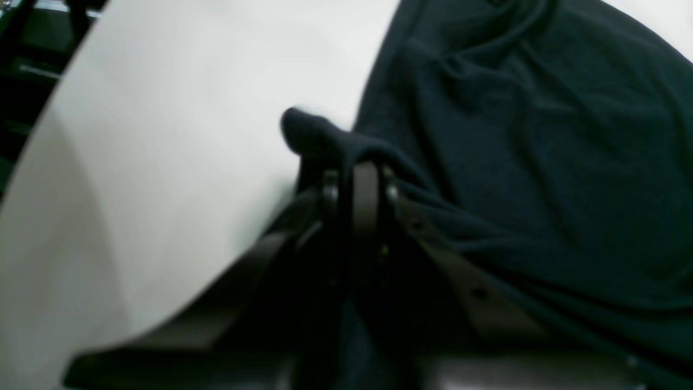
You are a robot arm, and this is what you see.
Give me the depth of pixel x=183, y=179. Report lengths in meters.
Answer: Estimated at 0.186 meters.
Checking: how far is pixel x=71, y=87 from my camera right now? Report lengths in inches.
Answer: It's roughly 7.8 inches from the lens.
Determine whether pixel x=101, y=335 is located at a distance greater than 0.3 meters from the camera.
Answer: No
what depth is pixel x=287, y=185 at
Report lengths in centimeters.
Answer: Maybe 18.8 centimeters.
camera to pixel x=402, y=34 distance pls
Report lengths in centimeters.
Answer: 22.0 centimeters from the camera.
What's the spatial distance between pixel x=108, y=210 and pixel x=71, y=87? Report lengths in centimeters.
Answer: Around 9.6 centimeters.
